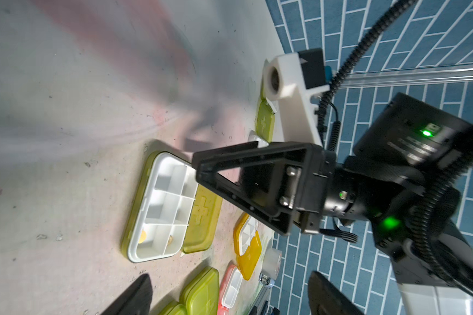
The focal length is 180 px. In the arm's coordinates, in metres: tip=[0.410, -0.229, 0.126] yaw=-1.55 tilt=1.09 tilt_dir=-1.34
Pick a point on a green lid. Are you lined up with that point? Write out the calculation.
Green lid: at (200, 293)
Spot straight below the gripper: (106, 220)
Offset right in the image: about 0.088 m
Offset up in the image: about -0.147 m
Image right, in the arm's axes = (cos(yaw), sin(yaw)) = (cos(-1.55), sin(-1.55)) = (0.021, -1.000)
Image up, in the arm's axes = (-sin(yaw), cos(yaw)) = (1.000, 0.021)
Move = offset right * image right + offset up * image up = 0.088 * (0.021, -1.000) + (-0.147) * (1.000, 0.021) = (-0.145, -0.091) m
Target = tip + move = (0.410, -0.229) + (-0.145, -0.091) = (0.265, -0.320) m
Distance to move = sqrt((-0.145)^2 + (-0.091)^2) = 0.171 m
Lined up (within 0.02 m)? 0.171 >= 0.02, so no
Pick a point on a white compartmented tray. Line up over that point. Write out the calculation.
White compartmented tray: at (166, 207)
Spot straight below the gripper: (106, 220)
Offset right in the image: about 0.058 m
Offset up in the image: about -0.014 m, after correcting for the viewing angle (in raw pixels, the point is above the landing spot)
Image right, in the arm's axes = (cos(yaw), sin(yaw)) = (cos(-1.55), sin(-1.55)) = (0.021, -1.000)
Image up, in the arm's axes = (-sin(yaw), cos(yaw)) = (1.000, 0.021)
Move = offset right * image right + offset up * image up = 0.058 * (0.021, -1.000) + (-0.014) * (1.000, 0.021) = (-0.013, -0.058) m
Target = tip + move = (0.410, -0.229) + (-0.013, -0.058) = (0.397, -0.287) m
Distance to move = sqrt((-0.013)^2 + (-0.058)^2) = 0.059 m
Lined up before the move (within 0.02 m)? 0.059 >= 0.02, so no
